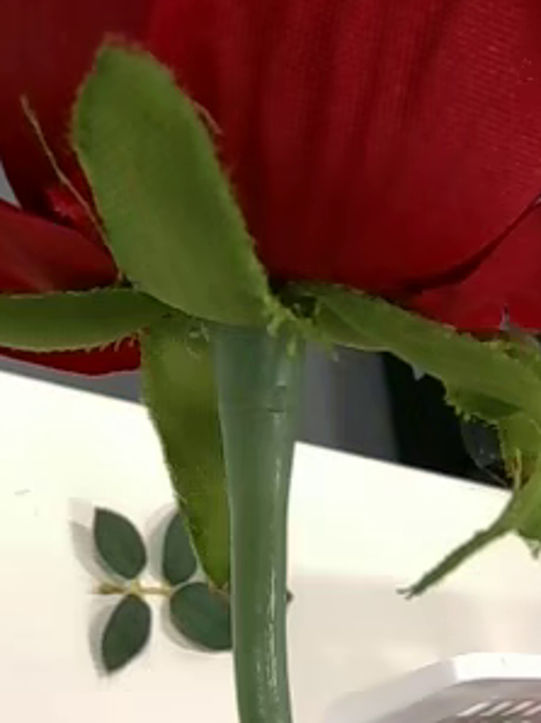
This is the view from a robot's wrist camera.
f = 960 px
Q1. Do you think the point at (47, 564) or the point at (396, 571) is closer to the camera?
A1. Comparing how far the point at (47, 564) and the point at (396, 571) are from the camera, the nearer is the point at (47, 564).

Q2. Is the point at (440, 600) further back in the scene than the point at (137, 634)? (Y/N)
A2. Y.

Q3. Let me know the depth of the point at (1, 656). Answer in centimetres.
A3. The point at (1, 656) lies at roughly 50 cm from the camera.

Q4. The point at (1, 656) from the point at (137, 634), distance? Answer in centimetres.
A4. A string stretched from the point at (1, 656) to the point at (137, 634) would measure 8 cm.

